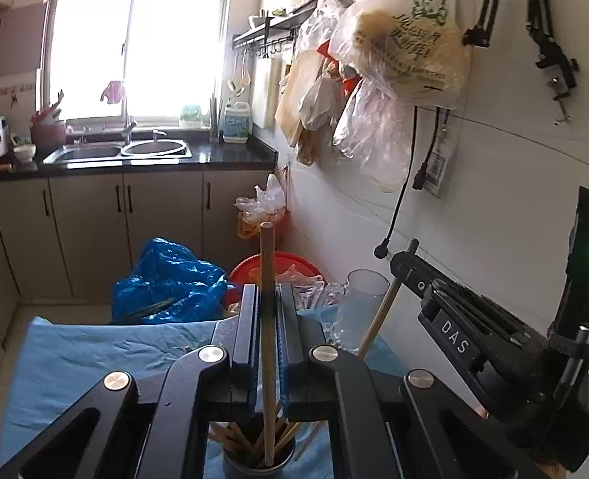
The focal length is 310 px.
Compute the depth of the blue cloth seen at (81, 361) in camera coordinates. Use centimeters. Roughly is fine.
41
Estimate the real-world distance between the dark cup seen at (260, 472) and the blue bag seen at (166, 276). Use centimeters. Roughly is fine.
70
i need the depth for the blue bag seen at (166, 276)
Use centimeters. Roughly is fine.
85
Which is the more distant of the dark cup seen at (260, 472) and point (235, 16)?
point (235, 16)
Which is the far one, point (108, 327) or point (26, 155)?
point (26, 155)
